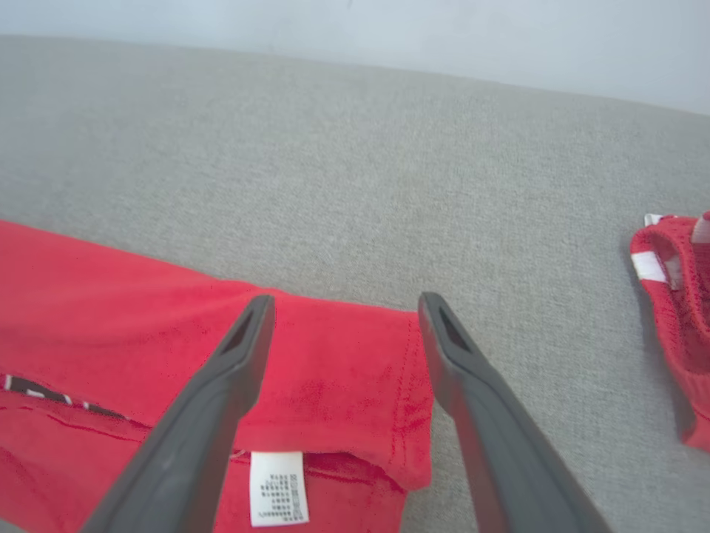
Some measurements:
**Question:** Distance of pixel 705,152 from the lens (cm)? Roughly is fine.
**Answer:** Looks like 29 cm.

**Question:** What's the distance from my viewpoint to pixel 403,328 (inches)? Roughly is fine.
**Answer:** Looks like 8 in.

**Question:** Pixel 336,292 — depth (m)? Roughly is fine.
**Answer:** About 0.21 m from the camera.

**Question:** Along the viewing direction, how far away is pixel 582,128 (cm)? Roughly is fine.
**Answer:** About 30 cm from the camera.

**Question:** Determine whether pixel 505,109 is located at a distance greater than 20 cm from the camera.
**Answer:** yes

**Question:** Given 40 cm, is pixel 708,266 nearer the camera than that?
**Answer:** yes

